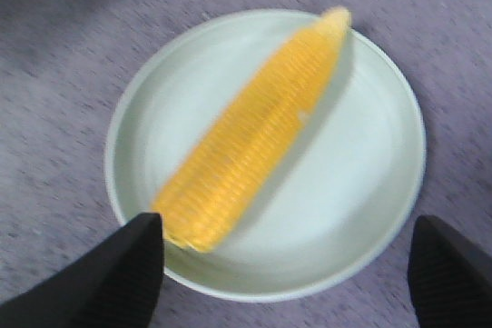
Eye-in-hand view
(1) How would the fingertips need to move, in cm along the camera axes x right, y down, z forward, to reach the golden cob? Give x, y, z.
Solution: (-4.7, 0.7, 12.0)
